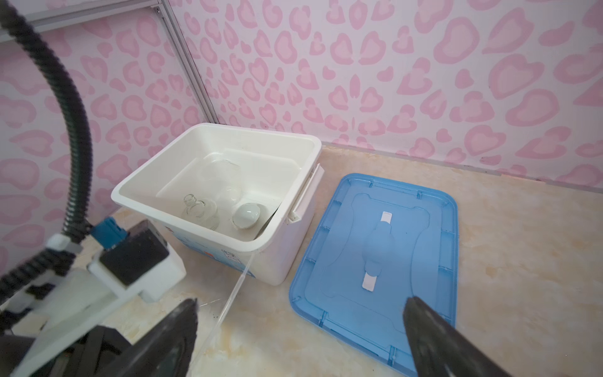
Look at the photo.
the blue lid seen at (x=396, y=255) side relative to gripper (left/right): Right
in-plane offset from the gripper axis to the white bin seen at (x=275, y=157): Left by 4.7cm and down by 5.9cm
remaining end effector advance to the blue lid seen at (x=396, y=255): 23.1cm
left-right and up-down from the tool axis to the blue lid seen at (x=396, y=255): Right by 18.1cm and down by 18.9cm
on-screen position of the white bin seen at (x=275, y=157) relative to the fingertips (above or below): Above
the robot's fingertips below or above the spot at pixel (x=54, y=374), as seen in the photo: Above
